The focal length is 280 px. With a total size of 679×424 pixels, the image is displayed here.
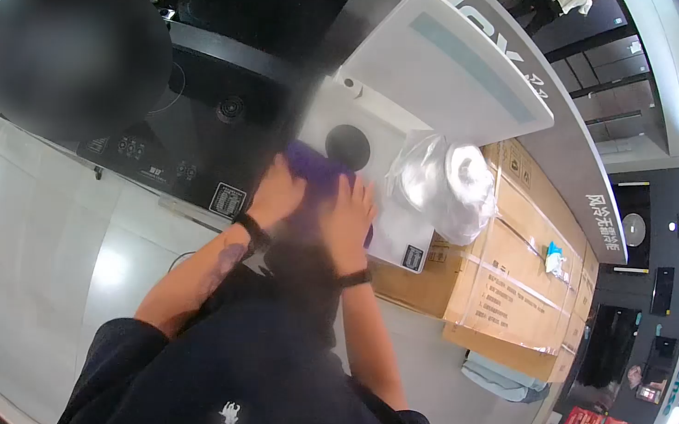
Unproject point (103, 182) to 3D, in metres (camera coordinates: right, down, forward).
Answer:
(-1.138, -0.168, 1.028)

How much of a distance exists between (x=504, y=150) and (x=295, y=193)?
26.22 inches

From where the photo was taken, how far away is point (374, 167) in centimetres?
60.1

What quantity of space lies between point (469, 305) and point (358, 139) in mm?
511

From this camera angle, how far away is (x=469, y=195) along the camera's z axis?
0.438m

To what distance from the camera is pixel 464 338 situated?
5.732 feet

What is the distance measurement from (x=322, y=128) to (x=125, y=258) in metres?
1.234

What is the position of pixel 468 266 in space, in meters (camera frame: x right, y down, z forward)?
(0.335, 0.135, 0.671)

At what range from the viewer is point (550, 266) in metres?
0.817

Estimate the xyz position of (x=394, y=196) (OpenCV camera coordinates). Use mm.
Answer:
(120, -34, 607)

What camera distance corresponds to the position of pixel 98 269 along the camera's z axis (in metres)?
1.044

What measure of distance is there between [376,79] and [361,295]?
15.95 inches

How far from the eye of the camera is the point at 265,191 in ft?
1.565

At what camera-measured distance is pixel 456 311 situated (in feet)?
2.154

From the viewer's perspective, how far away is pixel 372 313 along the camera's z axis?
42.3cm

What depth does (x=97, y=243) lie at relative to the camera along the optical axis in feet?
3.393

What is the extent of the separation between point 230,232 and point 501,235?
2.325ft
